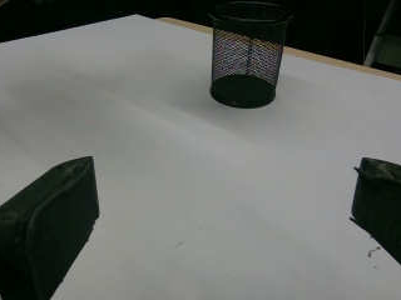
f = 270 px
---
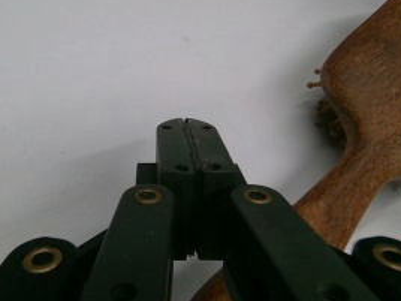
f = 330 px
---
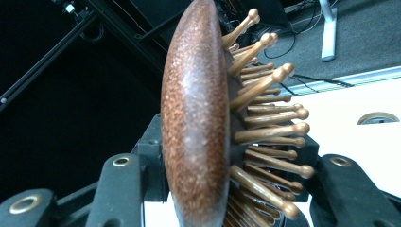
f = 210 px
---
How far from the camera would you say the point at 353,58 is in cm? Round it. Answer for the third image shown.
Roughly 114 cm.
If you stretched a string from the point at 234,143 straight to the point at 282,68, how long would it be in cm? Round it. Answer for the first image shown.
Best guess: 21 cm.
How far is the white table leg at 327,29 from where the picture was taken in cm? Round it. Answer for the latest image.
I'd estimate 135 cm.
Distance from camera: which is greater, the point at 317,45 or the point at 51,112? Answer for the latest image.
The point at 317,45 is deeper.
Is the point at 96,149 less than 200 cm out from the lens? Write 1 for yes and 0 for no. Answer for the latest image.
1
